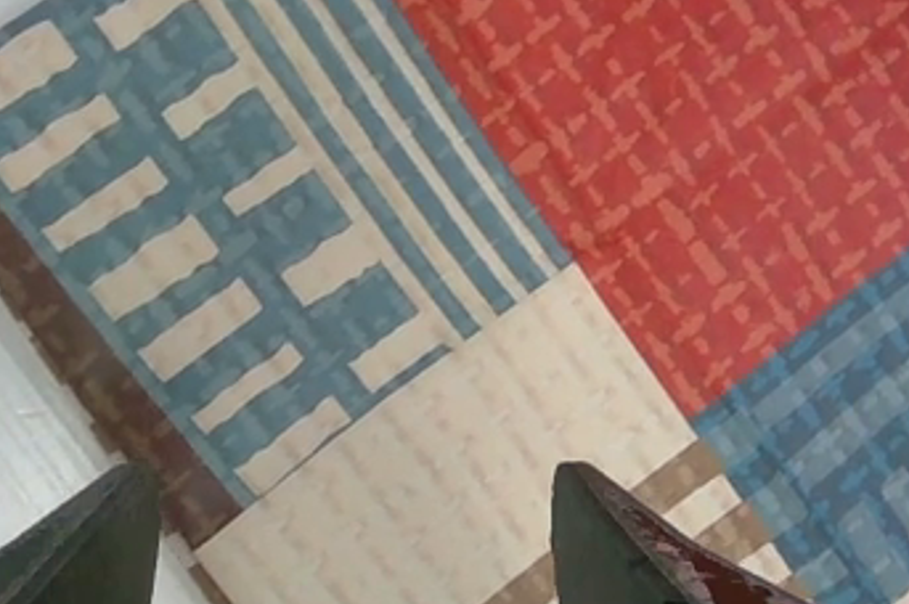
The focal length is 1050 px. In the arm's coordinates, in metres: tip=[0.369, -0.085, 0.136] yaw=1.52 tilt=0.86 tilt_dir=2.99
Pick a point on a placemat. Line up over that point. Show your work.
Placemat: pixel (682, 107)
Spot straight below the gripper: (275, 438)
Gap right in the image ≈ 0.108 m
Gap up in the image ≈ 0.085 m
Image right, in the arm's axes = (cos(yaw), sin(yaw)) = (cos(1.52), sin(1.52)) = (0.051, 0.999)
Image up, in the arm's axes = (-sin(yaw), cos(yaw)) = (-0.999, 0.051)
Move = gap right × image right + gap up × image up = 0.108 × (0.051, 0.999) + 0.085 × (-0.999, 0.051) = (-0.079, 0.112) m
New position = tip + move = (0.369, -0.085) + (-0.079, 0.112) = (0.290, 0.027) m
Distance to move = √((-0.079)² + 0.112²) = 0.137 m
Lined up before the move (within 0.02 m)? 0.137 ≥ 0.02, so no
